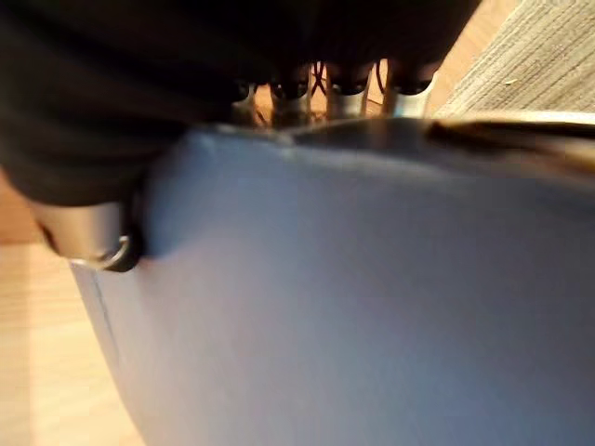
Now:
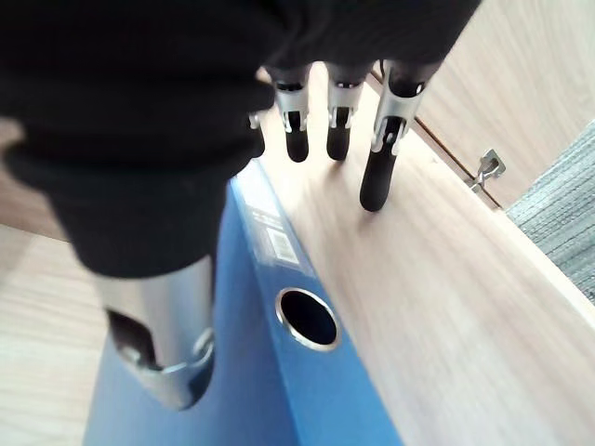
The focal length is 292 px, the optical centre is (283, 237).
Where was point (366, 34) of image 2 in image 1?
on the gripper
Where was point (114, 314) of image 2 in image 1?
on the gripper
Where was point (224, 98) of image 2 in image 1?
on the gripper
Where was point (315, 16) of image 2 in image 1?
on the gripper
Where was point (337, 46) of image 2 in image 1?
on the gripper
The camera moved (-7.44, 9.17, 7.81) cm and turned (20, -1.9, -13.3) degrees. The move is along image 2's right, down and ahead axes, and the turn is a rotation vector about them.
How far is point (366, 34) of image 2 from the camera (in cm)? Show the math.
Match in image 1: it moves with the camera, so can't triangulate
Depth: about 6.9 cm
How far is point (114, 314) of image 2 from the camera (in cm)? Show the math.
Match in image 1: it moves with the camera, so can't triangulate
Depth: about 6.7 cm
